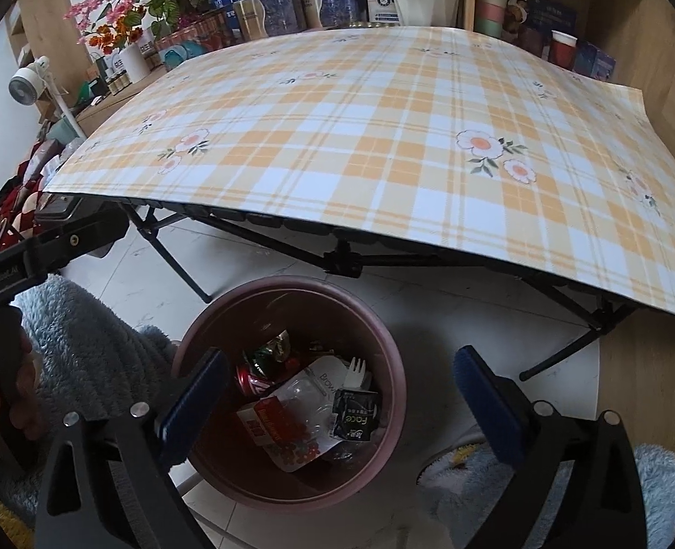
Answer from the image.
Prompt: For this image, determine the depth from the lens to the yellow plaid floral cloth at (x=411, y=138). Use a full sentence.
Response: The distance from the camera to the yellow plaid floral cloth at (x=411, y=138) is 19.2 cm.

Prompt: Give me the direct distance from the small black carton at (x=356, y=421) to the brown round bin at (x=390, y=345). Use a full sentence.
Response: A string stretched from the small black carton at (x=356, y=421) to the brown round bin at (x=390, y=345) would measure 13.1 cm.

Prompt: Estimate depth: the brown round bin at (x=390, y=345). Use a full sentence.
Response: The camera is separated from the brown round bin at (x=390, y=345) by 27.0 cm.

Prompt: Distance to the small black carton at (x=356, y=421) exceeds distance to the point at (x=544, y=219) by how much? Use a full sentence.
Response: From the camera, the small black carton at (x=356, y=421) is more distant than the point at (x=544, y=219) by 18.3 cm.

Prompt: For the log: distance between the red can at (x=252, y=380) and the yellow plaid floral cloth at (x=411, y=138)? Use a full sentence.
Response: A straight line from the red can at (x=252, y=380) to the yellow plaid floral cloth at (x=411, y=138) would be 33.0 cm long.

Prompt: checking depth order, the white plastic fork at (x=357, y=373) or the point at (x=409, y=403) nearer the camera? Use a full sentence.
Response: Between the white plastic fork at (x=357, y=373) and the point at (x=409, y=403), the lens is nearest to the white plastic fork at (x=357, y=373).

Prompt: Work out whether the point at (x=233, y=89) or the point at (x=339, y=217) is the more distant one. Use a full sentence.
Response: Of the point at (x=233, y=89) and the point at (x=339, y=217), the more distant from the viewpoint is the point at (x=233, y=89).

